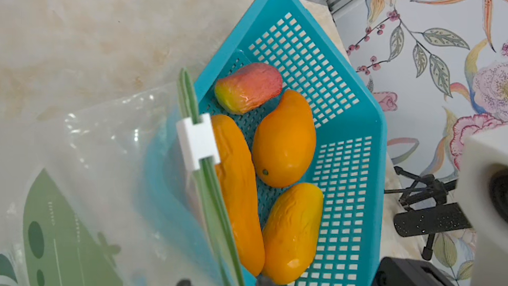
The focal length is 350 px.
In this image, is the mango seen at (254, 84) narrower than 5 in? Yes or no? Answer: Yes.
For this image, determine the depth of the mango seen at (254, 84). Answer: 17.7 in.
